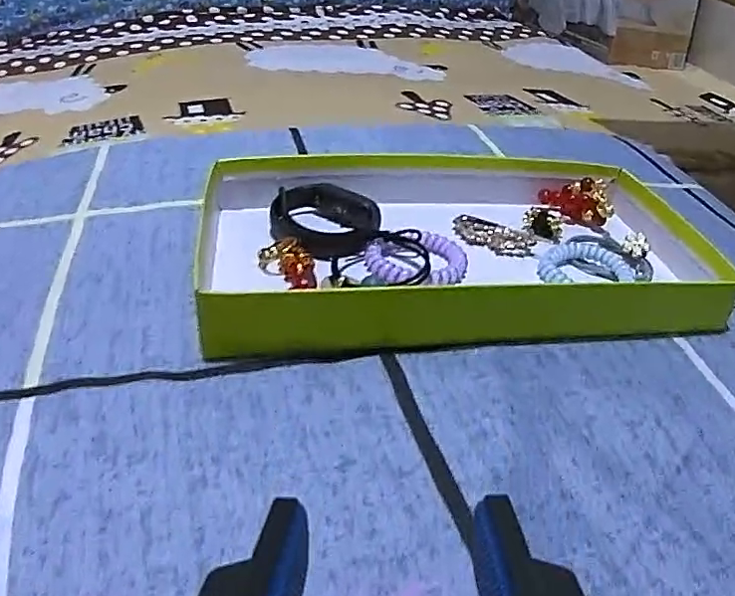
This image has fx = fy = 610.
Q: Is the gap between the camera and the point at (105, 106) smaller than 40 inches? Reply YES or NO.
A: YES
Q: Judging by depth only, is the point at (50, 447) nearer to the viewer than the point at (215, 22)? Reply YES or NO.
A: YES
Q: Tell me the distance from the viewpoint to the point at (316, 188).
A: 14.3 inches
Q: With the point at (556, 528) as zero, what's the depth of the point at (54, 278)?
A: 4.3 inches
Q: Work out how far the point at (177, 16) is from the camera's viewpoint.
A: 49.5 inches
